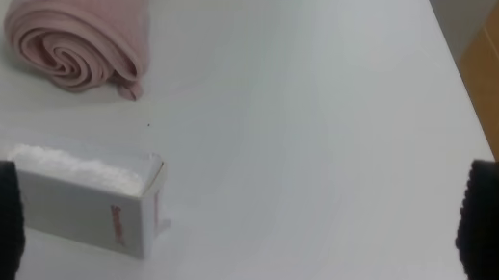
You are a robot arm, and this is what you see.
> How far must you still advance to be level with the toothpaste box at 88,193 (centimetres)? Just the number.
14.9
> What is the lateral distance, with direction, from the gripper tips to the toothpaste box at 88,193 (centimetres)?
left by 7.5
